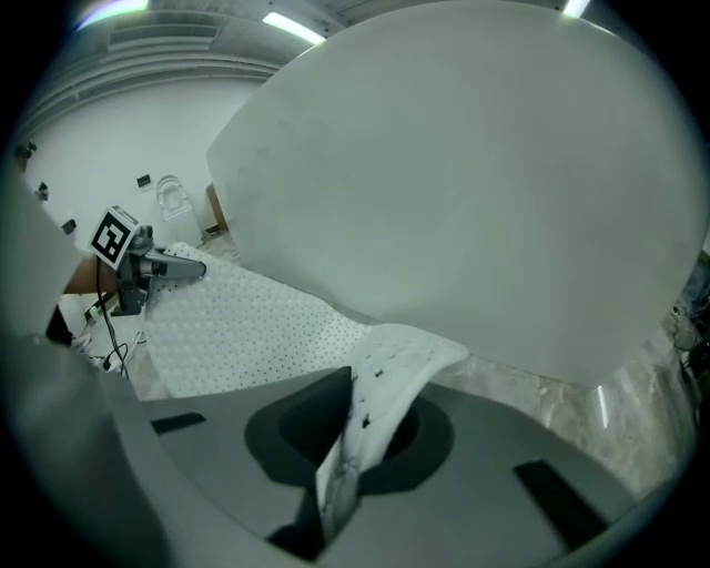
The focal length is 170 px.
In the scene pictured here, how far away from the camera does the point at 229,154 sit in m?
0.412

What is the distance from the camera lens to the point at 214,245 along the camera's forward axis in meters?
1.562

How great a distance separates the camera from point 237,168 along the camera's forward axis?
1.430ft
